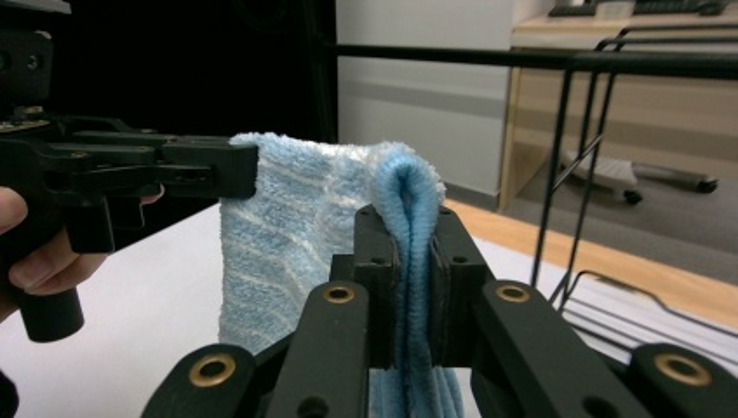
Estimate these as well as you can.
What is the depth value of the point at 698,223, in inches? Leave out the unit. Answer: 57.2
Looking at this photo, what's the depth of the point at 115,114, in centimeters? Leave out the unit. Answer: 118.2
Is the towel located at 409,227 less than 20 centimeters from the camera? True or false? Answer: True
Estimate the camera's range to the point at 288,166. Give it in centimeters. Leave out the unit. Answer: 16.4
